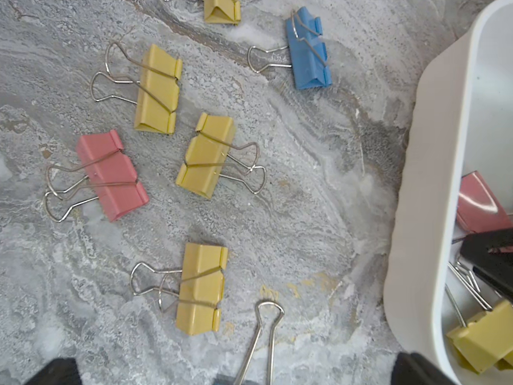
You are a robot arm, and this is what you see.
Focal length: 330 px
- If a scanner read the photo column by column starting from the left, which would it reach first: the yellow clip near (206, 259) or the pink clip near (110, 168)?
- The pink clip.
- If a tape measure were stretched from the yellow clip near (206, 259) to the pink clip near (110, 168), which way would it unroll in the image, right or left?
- Left.
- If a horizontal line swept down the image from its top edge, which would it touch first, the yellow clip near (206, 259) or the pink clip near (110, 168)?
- The pink clip.
